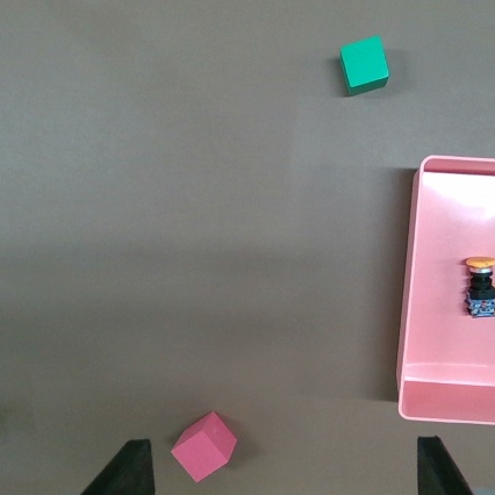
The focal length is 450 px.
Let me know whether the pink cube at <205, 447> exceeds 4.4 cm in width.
Yes.
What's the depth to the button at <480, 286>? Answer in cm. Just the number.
60.1
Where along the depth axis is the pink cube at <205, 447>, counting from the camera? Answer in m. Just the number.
0.625
